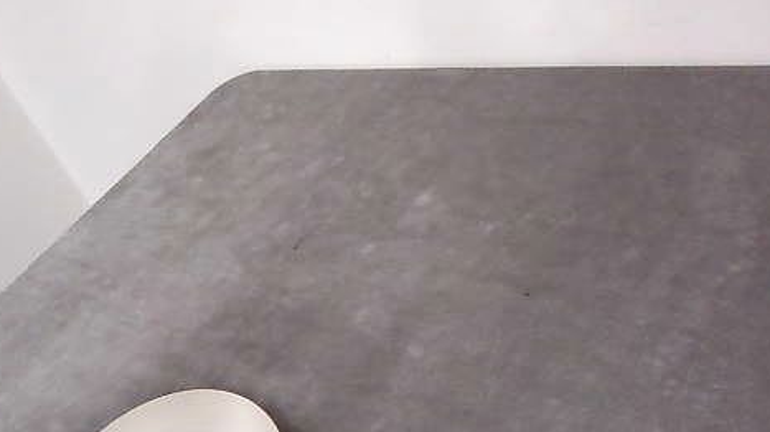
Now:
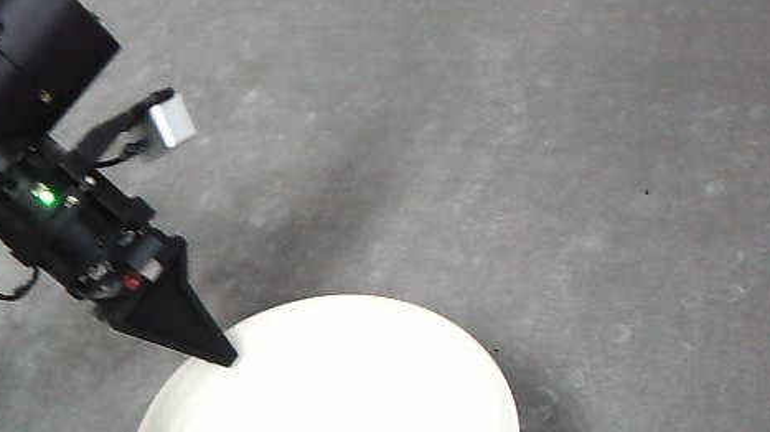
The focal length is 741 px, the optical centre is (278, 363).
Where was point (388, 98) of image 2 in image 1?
[581, 214]
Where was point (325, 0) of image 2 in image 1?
[518, 90]
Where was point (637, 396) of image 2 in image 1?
out of view
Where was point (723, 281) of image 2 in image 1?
out of view
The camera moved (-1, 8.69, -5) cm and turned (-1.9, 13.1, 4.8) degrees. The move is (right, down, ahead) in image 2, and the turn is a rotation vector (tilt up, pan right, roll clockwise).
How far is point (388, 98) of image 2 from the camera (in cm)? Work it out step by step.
Same point in image 1: (581, 214)
Lens distortion: small
Without the rotation = (581, 214) rotated by (1.9, -13.1, -4.8) degrees = (385, 181)
Disparity in y = 181 - 98 = 83 px
Pixels from centre = 181 - 363 = -182 px
Depth = (focal length × move down - pixels from centre × move ahead) / disparity = (741 × 8.69 - (-182) × (-5)) / 83 = (6439.29 - 910) / 83 = 5529.29 / 83 = 66.6 cm
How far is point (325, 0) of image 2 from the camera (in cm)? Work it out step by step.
Same point in image 1: (518, 90)
Lens distortion: small
Without the rotation = (518, 90) rotated by (1.9, -13.1, -4.8) degrees = (319, 62)
Disparity in y = 62 - 0 = 62 px
Pixels from centre = 62 - 363 = -301 px
Depth = (focal length × move down - pixels from centre × move ahead) / disparity = (741 × 8.69 - (-301) × (-5)) / 62 = (6439.29 - 1505) / 62 = 4934.29 / 62 = 79.6 cm
